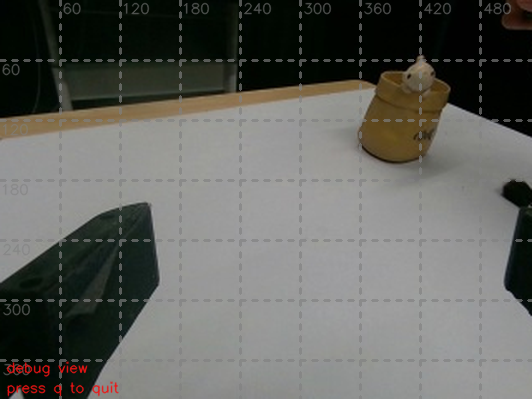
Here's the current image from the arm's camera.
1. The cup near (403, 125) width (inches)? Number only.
2.8
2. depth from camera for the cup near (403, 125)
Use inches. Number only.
14.1
